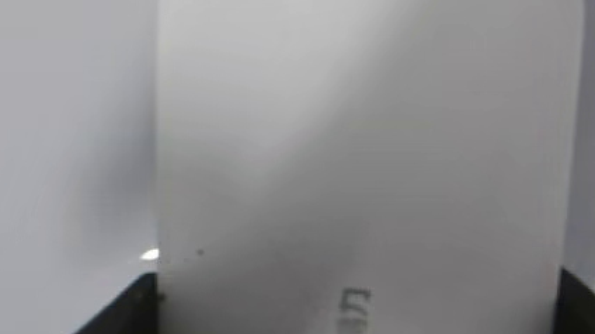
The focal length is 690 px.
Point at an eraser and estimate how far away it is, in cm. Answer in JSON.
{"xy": [366, 183], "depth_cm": 10.0}
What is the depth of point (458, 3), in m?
0.095
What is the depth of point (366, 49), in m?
0.096
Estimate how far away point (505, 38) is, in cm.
9.6
